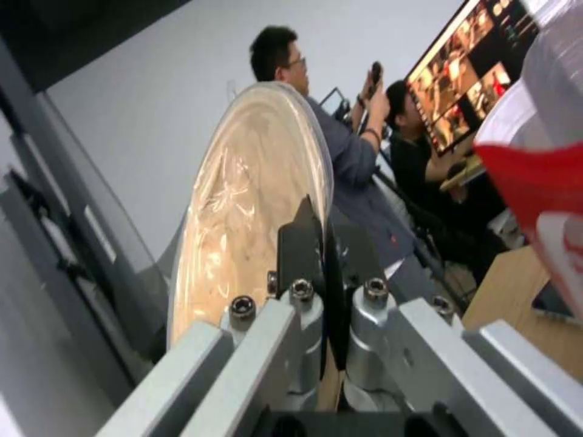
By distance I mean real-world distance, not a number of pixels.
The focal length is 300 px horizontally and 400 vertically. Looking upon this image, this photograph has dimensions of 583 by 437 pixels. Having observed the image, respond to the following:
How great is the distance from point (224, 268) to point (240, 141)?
0.067 m

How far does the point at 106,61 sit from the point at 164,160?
957 mm

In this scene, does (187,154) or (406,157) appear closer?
(406,157)

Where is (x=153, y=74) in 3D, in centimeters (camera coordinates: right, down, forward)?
(-134.7, -108.9, 289.2)

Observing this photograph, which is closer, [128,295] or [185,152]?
[128,295]

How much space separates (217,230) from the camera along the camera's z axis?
8.40 inches

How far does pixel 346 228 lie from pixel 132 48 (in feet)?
11.326

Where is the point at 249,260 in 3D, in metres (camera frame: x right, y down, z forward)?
(-0.027, 0.019, 0.199)

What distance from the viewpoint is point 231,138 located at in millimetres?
208

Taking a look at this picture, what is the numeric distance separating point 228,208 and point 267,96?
0.067m

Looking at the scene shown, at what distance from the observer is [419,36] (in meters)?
3.393

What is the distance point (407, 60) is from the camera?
3.342 meters

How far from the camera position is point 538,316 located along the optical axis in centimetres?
49.8

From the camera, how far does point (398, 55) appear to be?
10.928ft

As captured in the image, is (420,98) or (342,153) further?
(420,98)

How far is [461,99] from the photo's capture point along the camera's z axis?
53.73 inches

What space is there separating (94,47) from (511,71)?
3048 mm

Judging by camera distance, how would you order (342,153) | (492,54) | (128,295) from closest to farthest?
(128,295)
(342,153)
(492,54)

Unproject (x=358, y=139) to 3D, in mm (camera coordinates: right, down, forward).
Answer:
(235, -214, 1026)

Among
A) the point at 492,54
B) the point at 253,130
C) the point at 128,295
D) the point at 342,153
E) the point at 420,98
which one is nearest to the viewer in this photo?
the point at 253,130

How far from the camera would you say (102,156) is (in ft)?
8.831

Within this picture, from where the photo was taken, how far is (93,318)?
23.82 inches

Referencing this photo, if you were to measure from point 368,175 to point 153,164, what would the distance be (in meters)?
2.309
